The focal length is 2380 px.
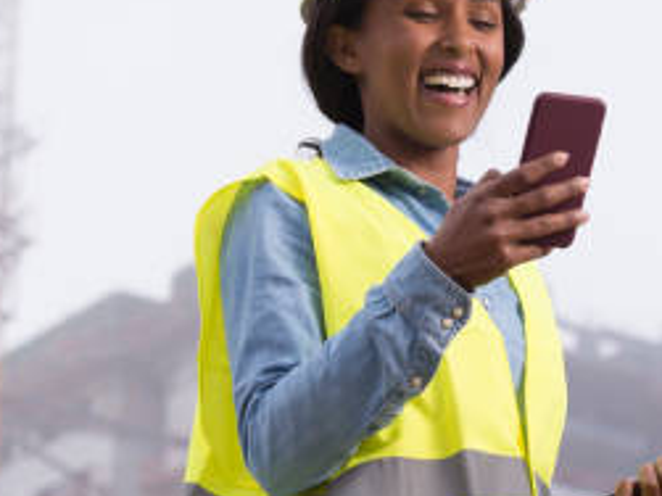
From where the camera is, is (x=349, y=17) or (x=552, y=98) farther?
(x=349, y=17)

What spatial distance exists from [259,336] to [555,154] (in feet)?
1.50

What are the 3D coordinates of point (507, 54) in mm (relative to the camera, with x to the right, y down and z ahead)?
(226, -248, 3036)

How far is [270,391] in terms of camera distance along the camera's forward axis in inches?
99.1

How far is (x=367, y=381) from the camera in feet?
7.97

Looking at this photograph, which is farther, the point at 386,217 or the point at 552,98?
the point at 386,217

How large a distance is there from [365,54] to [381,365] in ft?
1.91

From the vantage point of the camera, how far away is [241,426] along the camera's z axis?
259 cm

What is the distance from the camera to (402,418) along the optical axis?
8.43 ft

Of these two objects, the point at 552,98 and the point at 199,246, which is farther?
the point at 199,246

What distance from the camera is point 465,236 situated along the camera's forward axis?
2366 mm

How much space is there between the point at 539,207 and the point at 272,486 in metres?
0.45

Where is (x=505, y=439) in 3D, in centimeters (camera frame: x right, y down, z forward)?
(19, 21, 261)

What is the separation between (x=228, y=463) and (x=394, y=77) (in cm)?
50

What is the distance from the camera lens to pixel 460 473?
2557 mm

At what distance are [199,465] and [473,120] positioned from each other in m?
0.54

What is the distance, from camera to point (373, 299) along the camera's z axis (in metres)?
2.45

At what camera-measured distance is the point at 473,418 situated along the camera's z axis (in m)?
2.59

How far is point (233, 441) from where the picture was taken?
2.70m

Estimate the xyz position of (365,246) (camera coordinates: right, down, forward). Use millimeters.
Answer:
(39, -2, 2700)

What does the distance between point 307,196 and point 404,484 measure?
37cm
